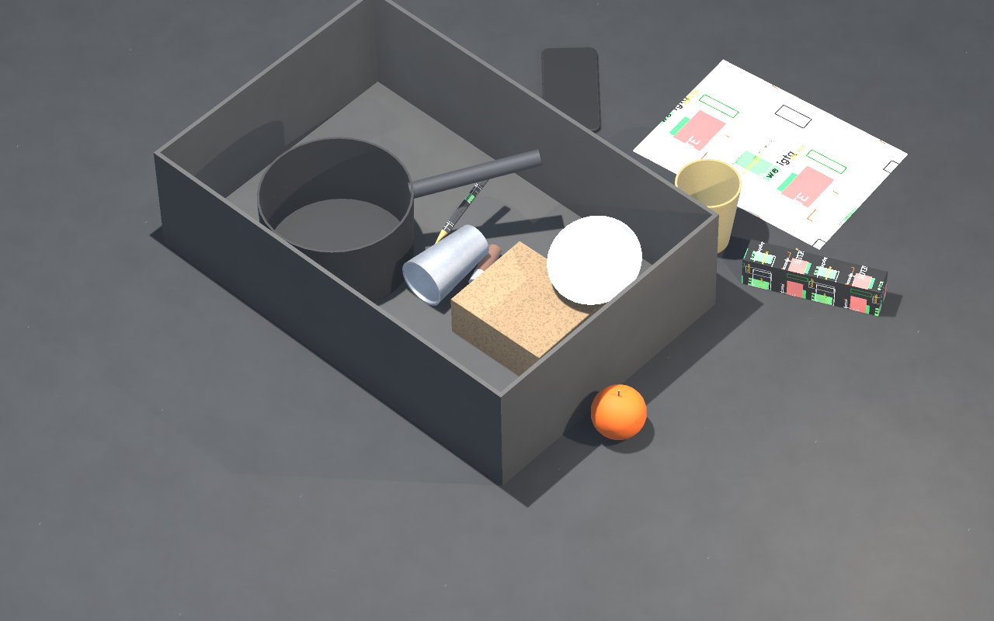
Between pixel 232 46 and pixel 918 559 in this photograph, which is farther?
pixel 232 46

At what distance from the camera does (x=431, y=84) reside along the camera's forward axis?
17.057 feet

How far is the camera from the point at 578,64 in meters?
5.301

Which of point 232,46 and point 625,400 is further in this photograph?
point 232,46

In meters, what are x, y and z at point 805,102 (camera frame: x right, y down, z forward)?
(0.413, -0.278, 5.259)

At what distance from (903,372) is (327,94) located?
86.3cm

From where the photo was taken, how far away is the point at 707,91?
5.276 m

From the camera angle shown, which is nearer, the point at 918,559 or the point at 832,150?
the point at 918,559

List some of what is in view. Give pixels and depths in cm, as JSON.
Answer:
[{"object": "pot", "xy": [358, 206], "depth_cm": 513.8}, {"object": "phone", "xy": [572, 83], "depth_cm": 527.8}]

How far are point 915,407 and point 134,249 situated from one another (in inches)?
40.60

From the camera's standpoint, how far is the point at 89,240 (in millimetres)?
5116

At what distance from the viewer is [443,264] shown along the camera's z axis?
4.995 meters

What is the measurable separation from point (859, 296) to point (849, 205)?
18.6 cm

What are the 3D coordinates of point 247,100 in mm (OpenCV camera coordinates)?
(-322, -271, 5074)

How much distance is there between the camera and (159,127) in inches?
206.56

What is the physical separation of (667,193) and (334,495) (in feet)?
1.869

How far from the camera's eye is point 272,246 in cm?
490.2

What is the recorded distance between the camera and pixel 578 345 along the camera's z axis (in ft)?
15.736
